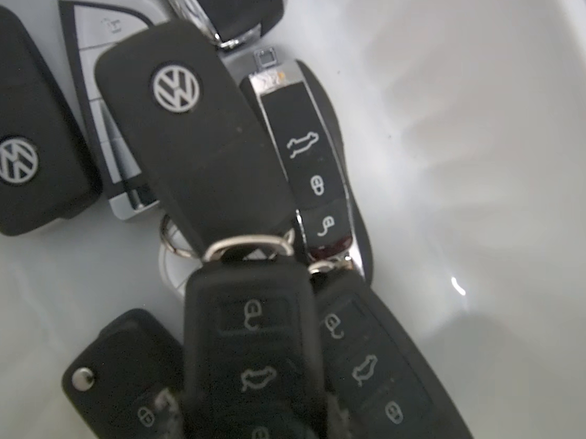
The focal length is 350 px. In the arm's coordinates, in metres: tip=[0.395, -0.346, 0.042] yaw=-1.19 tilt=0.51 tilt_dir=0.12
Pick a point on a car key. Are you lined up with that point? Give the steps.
Car key: pixel (252, 366)
Where the gripper would land: (256, 410)
Offset right in the picture ≈ -0.002 m
Offset up in the picture ≈ 0.016 m
Picture right, in the arm's axes = (cos(yaw), sin(yaw)) = (cos(-1.19), sin(-1.19)) = (0.372, -0.928)
Picture up, in the arm's axes = (-sin(yaw), cos(yaw)) = (0.928, 0.372)
Move = offset right × picture right + offset up × picture up = -0.002 × (0.372, -0.928) + 0.016 × (0.928, 0.372) = (0.014, 0.008) m
Goal = tip + move = (0.395, -0.346) + (0.014, 0.008) = (0.409, -0.338) m
Distance to move = √(0.014² + 0.008²) = 0.016 m
Lined up (within 0.02 m)? 0.016 < 0.02, so yes
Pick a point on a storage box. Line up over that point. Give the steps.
Storage box: pixel (574, 219)
Where the gripper would land: (256, 410)
Offset right in the picture ≈ 0.087 m
Offset up in the picture ≈ 0.047 m
Picture right, in the arm's axes = (cos(yaw), sin(yaw)) = (cos(-1.19), sin(-1.19)) = (0.372, -0.928)
Picture up, in the arm's axes = (-sin(yaw), cos(yaw)) = (0.928, 0.372)
Move = offset right × picture right + offset up × picture up = 0.087 × (0.372, -0.928) + 0.047 × (0.928, 0.372) = (0.076, -0.063) m
Goal = tip + move = (0.395, -0.346) + (0.076, -0.063) = (0.471, -0.409) m
Distance to move = √(0.076² + (-0.063)²) = 0.099 m
Lined up before the move (within 0.02 m)? 0.099 ≥ 0.02, so no
